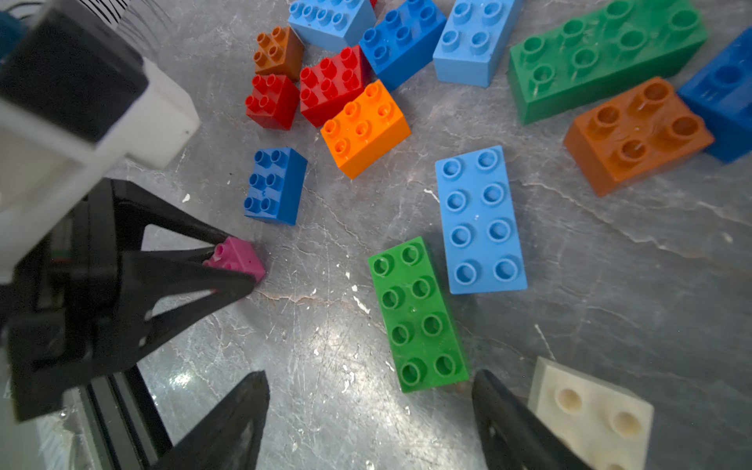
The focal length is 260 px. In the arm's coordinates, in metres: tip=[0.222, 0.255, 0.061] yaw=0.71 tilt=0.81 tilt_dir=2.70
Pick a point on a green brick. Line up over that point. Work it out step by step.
Green brick: at (418, 316)
Going straight down, the gripper lands at: (396, 367)
Offset right in the picture ≈ 0.010 m
Offset up in the picture ≈ 0.022 m
Picture right, in the arm's axes = (cos(yaw), sin(yaw)) = (cos(0.71), sin(0.71)) = (0.758, 0.652)
Picture up, in the arm's axes = (-sin(yaw), cos(yaw)) = (-0.652, 0.758)
Move = offset right * picture right + offset up * picture up = 0.010 * (0.758, 0.652) + 0.022 * (-0.652, 0.758) = (-0.007, 0.023) m
Goal = tip + move = (0.222, 0.255) + (-0.007, 0.023) = (0.215, 0.278) m
Length of the move = sqrt((-0.007)^2 + 0.023^2) = 0.024 m
Lined up to begin with (within 0.02 m)? 0.024 >= 0.02, so no
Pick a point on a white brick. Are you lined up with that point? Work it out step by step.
White brick: at (590, 410)
Going straight down, the gripper lands at: (396, 367)
Offset right in the picture ≈ 0.071 m
Offset up in the picture ≈ -0.007 m
Picture right, in the arm's axes = (cos(yaw), sin(yaw)) = (cos(0.71), sin(0.71)) = (0.758, 0.652)
Picture up, in the arm's axes = (-sin(yaw), cos(yaw)) = (-0.652, 0.758)
Move = offset right * picture right + offset up * picture up = 0.071 * (0.758, 0.652) + (-0.007) * (-0.652, 0.758) = (0.058, 0.041) m
Goal = tip + move = (0.222, 0.255) + (0.058, 0.041) = (0.280, 0.296) m
Length of the move = sqrt(0.058^2 + 0.041^2) = 0.071 m
Lined up (within 0.02 m)? 0.071 >= 0.02, so no
